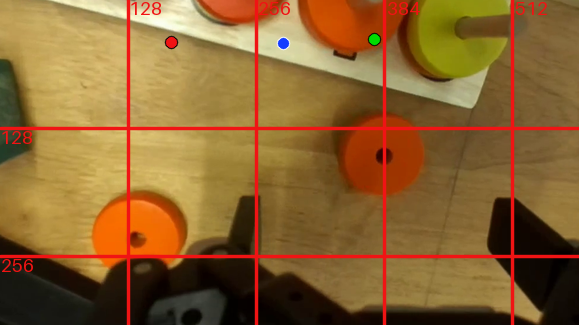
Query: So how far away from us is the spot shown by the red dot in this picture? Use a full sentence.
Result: The z-distance from the camera to the spot shown by the red dot is 6.9 inches.
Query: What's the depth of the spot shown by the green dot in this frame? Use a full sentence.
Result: Measured from the camera, the spot shown by the green dot is 6.0 inches away.
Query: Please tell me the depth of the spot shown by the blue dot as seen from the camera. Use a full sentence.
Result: In this image, the depth of the spot shown by the blue dot is roughly 6.6 inches.
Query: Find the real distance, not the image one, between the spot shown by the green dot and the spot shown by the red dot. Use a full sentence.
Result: The spot shown by the green dot and the spot shown by the red dot are 3.2 inches apart.
